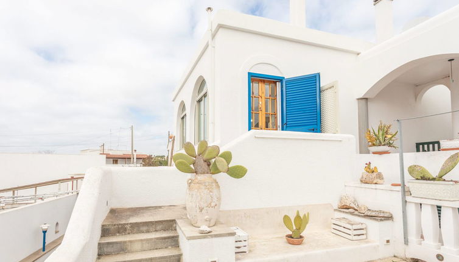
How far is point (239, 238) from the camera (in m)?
3.809
